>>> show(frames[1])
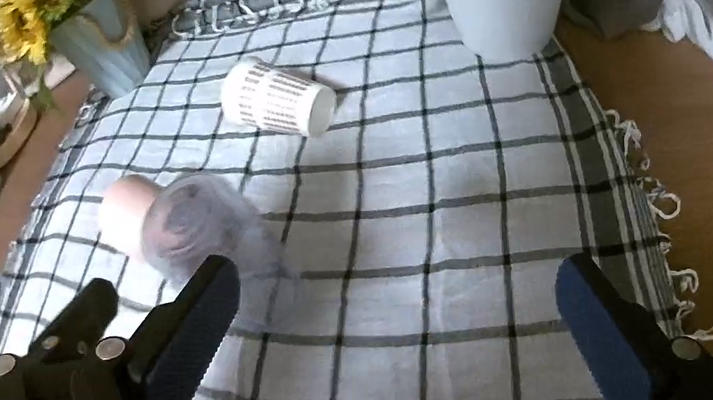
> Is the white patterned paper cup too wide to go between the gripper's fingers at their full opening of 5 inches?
no
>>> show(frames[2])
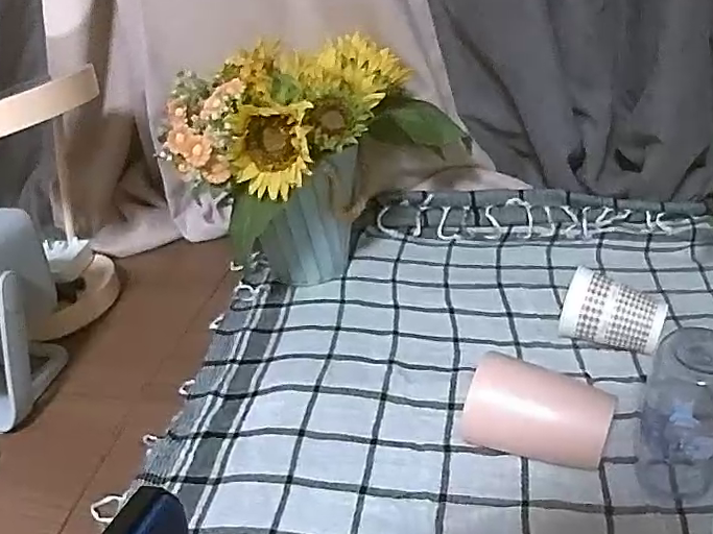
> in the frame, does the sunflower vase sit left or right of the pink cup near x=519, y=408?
left
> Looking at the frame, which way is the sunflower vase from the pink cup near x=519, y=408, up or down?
up
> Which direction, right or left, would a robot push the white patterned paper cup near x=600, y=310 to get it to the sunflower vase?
left
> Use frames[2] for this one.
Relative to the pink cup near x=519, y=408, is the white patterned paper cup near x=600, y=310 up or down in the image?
up
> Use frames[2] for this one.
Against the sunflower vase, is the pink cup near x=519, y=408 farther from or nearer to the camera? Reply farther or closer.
closer
